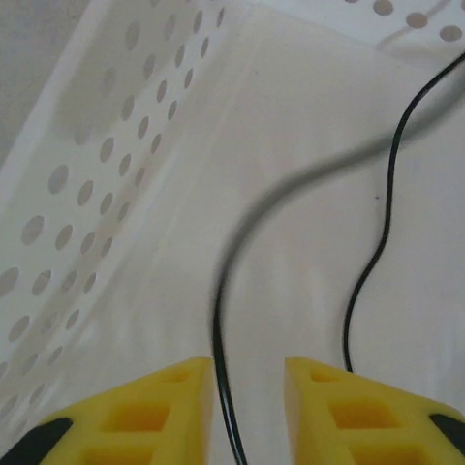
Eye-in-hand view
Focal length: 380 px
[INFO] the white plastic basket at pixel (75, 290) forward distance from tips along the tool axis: 0.046 metres.
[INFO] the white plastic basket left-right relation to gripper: Left.
